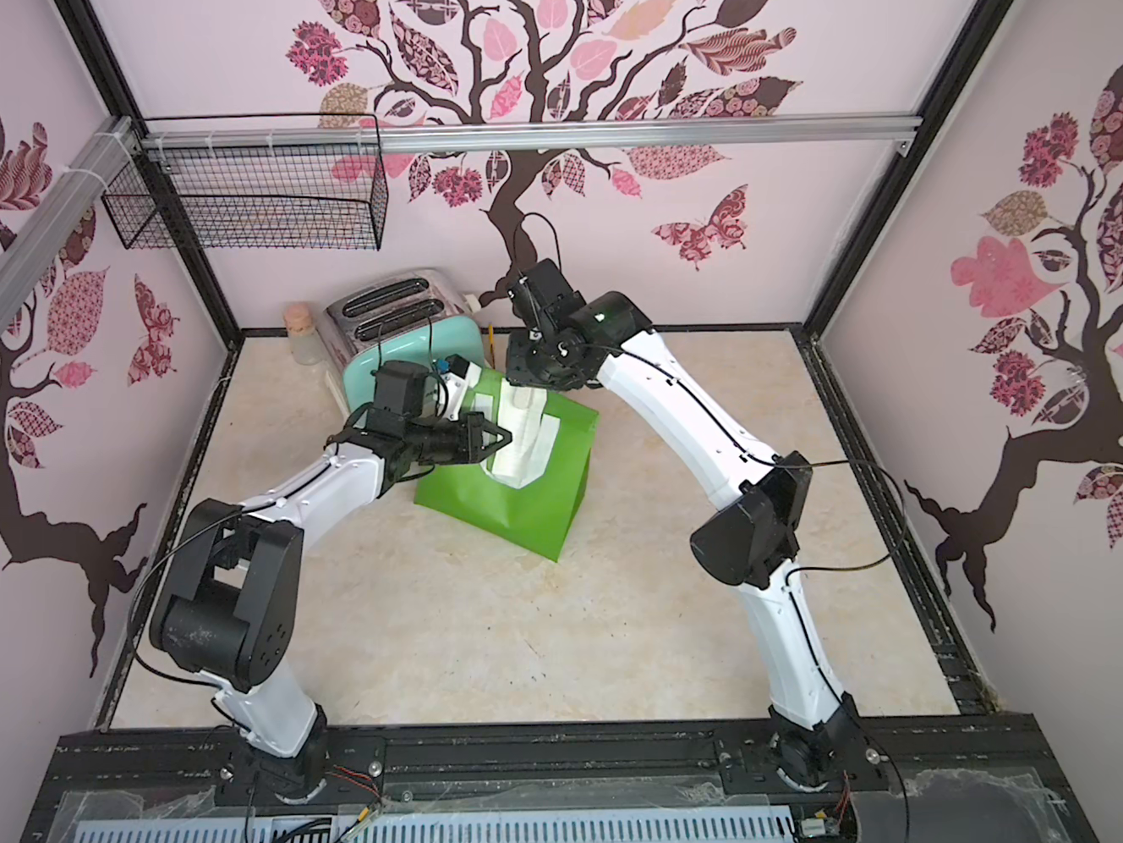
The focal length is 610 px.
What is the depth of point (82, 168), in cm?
80.5
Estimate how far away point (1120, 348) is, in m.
0.667
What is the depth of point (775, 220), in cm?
112.1
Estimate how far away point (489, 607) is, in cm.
88.5
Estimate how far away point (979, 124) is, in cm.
88.1
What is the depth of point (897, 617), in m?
0.873
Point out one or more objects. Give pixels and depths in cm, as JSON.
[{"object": "small glass jar cork lid", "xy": [301, 317], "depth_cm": 110.5}, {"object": "mint green chrome toaster", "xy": [420, 315], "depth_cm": 100.4}, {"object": "black wire basket", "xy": [161, 198], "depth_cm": 97.8}]
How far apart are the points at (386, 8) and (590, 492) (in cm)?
76.4
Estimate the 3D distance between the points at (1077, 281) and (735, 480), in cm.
53.3
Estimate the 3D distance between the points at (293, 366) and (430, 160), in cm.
47.0
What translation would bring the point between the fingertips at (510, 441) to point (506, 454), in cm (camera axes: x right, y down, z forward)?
-0.5, 1.8, -0.5
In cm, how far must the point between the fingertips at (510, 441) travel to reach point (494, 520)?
12.0
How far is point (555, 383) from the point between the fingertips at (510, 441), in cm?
13.6
